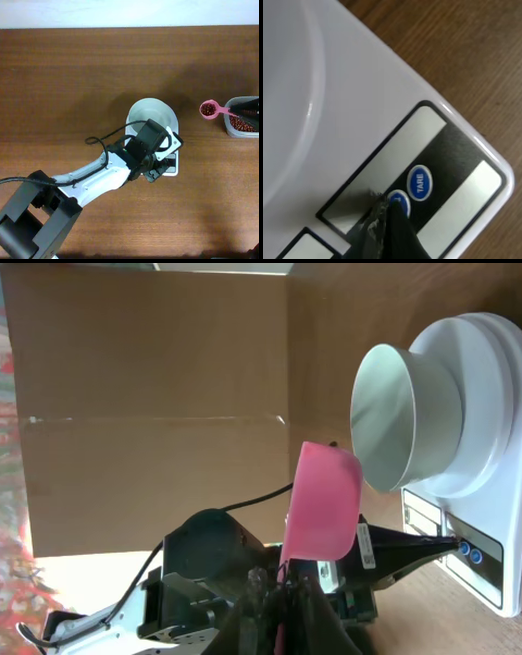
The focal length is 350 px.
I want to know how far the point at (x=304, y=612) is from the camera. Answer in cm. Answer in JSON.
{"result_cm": 6.8}
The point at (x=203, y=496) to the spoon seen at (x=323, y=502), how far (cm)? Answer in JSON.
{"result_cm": 92.6}
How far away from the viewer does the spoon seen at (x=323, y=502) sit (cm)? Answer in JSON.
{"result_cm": 20.7}
